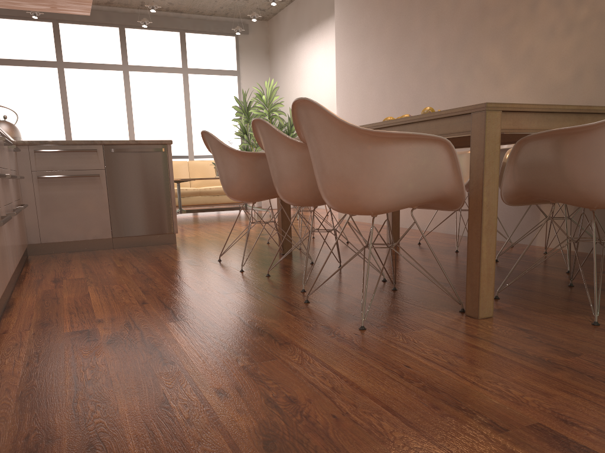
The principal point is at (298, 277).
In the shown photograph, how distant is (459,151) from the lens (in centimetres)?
419

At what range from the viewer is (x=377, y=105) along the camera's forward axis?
18.1 feet

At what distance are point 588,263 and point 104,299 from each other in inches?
108

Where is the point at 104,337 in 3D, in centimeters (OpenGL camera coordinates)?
(-73, -23, -196)

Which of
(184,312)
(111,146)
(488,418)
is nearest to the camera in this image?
(488,418)

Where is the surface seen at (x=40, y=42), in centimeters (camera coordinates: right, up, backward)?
(-413, 375, -834)

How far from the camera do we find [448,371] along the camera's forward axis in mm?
1520

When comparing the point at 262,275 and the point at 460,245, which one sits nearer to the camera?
the point at 262,275

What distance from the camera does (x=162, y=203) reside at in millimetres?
4537

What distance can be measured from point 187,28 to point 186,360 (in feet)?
29.4

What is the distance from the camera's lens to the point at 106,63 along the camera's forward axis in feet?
28.8

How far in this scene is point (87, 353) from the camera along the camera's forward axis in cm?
178

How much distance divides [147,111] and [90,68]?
1.09 m

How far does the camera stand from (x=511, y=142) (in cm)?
298

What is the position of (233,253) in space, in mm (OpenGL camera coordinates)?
(-499, 181, -3969)

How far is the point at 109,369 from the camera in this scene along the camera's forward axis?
1629 millimetres

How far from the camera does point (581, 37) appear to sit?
335 cm

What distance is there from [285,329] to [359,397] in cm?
66

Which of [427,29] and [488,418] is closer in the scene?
[488,418]

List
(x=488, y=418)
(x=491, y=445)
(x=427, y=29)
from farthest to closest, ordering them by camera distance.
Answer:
(x=427, y=29) → (x=488, y=418) → (x=491, y=445)

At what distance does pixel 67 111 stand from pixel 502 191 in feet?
27.3

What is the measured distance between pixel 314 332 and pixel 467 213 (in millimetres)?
2988
